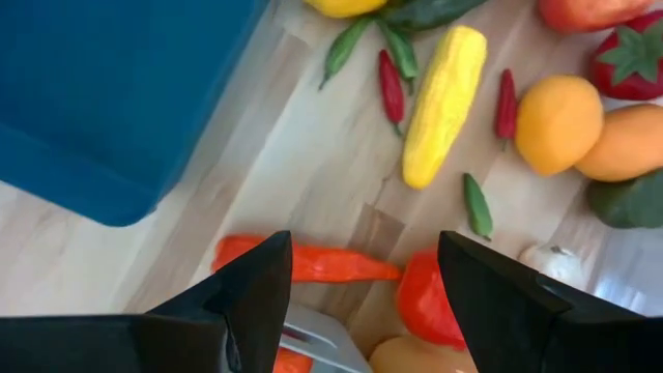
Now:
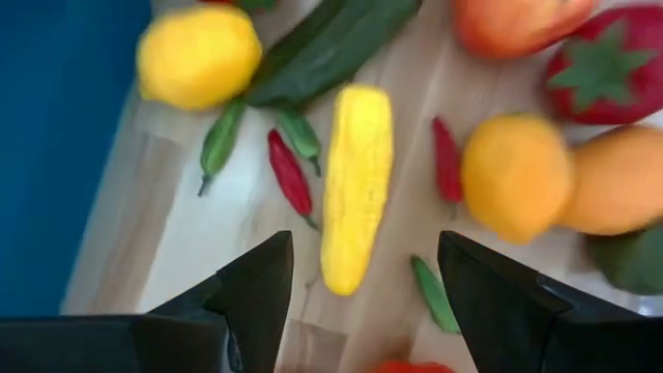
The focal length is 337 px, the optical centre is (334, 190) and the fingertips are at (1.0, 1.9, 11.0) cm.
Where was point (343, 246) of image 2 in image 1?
[428, 148]
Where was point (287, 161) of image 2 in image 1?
[393, 76]
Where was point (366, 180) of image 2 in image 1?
[458, 100]
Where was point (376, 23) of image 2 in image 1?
out of view
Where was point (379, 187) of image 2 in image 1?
[464, 109]
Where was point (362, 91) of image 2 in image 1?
[471, 30]
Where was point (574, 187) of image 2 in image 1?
[597, 140]
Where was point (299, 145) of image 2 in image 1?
[405, 65]
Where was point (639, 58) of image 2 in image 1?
out of view
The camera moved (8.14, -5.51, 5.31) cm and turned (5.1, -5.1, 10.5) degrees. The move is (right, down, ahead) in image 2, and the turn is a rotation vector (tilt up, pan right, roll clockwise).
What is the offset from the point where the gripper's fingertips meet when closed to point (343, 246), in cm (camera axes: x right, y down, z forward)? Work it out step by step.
Match in image 1: (428, 148)
Lens distortion: small
Corrected for the turn = (428, 148) rotated by (-5.1, 5.1, -10.5) degrees = (453, 158)
Disparity in x = 453 - 343 = 110 px
Pixels from centre = 453 - 334 = 119 px
Depth = (focal length × move right - pixels from centre × move ahead) / disparity = (337 × 8.14 - 119 × 5.31) / 110 = (2743.18 - 631.89) / 110 = 2111.29 / 110 = 19.2 cm
Right of the camera = (x - centre x) × depth / focal length = (343 - 334) × 19.2 / 337 = 0.5 cm
Down from the camera = (y - centre y) × depth / focal length = (246 - 190) × 19.2 / 337 = 3.2 cm
From the fingertips = (right, down, depth) - fingertips = (0.5, 3.2, 19.2) - (1.0, 1.9, 11.0) = (-0.5, 1.3, 8.2) cm
Is that point where the fingertips would close? no
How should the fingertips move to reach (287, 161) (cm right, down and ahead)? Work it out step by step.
Match in image 1: (393, 76)
Lens distortion: small
Corrected for the turn = (393, 76) rotated by (-5.1, 5.1, -10.5) degrees = (403, 95)
Disparity in x = 403 - 287 = 116 px
Pixels from centre = 403 - 334 = 69 px
Depth = (focal length × move right - pixels from centre × move ahead) / disparity = (337 × 8.14 - 69 × 5.31) / 116 = (2743.18 - 366.39) / 116 = 2376.79 / 116 = 20.5 cm
Right of the camera = (x - centre x) × depth / focal length = (287 - 334) × 20.5 / 337 = -2.9 cm
Down from the camera = (y - centre y) × depth / focal length = (161 - 190) × 20.5 / 337 = -1.8 cm
From the fingertips = (right, down, depth) - fingertips = (-2.9, -1.8, 20.5) - (1.0, 1.9, 11.0) = (-3.9, -3.7, 9.5) cm
Is that point where the fingertips would close? no
